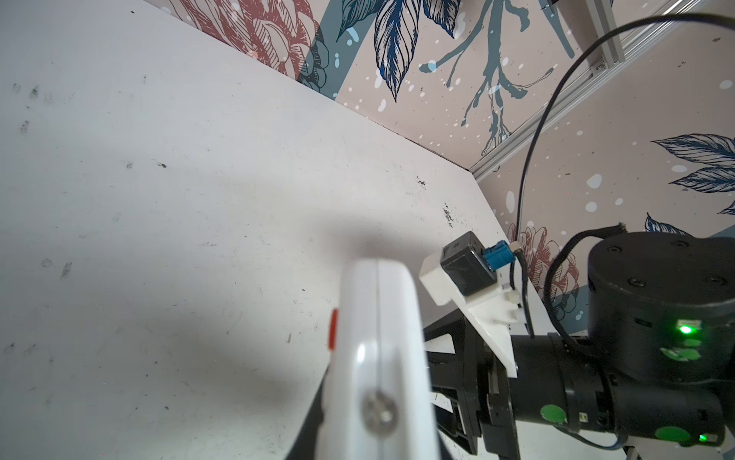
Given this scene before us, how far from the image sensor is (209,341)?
0.648 ft

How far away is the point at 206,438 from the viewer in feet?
0.557

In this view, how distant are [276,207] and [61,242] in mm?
165

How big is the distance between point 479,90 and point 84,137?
727mm

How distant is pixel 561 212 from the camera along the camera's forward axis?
69.8cm

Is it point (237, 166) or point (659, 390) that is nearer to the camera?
point (659, 390)

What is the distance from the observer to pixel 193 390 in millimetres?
177

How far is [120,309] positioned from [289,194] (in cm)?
18.6

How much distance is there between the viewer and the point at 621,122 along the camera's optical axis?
0.623m

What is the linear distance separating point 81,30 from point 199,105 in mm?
115

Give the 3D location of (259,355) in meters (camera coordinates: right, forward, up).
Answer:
(-0.087, 0.213, -0.101)

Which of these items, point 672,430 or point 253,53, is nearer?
point 672,430

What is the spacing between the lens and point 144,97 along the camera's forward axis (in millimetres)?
269

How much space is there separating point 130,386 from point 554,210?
87.3cm

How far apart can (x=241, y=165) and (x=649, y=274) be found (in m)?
0.348

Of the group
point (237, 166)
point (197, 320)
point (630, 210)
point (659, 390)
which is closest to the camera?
point (659, 390)

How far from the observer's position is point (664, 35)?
58.5 cm

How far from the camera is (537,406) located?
17.8 centimetres

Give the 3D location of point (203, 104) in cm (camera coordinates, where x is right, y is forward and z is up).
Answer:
(-19.7, 31.3, 13.6)

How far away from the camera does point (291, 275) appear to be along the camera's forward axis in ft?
0.877

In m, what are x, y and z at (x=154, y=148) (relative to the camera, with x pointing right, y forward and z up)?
(-0.203, 0.248, 0.068)

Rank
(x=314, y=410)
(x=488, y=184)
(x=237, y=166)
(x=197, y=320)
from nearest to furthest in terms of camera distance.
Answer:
(x=314, y=410)
(x=197, y=320)
(x=237, y=166)
(x=488, y=184)
